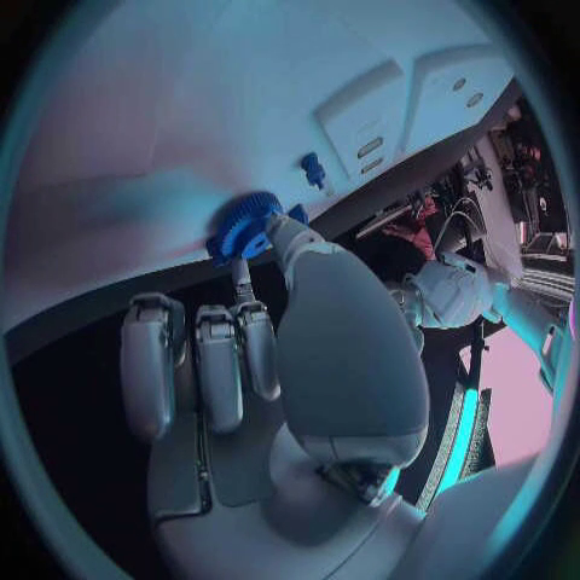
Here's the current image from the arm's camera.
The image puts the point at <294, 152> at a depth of 9.2 cm.
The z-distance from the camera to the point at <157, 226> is 8.4 cm.
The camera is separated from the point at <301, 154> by 9.6 cm.
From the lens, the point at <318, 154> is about 10.3 cm away.
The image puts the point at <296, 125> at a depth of 7.0 cm.
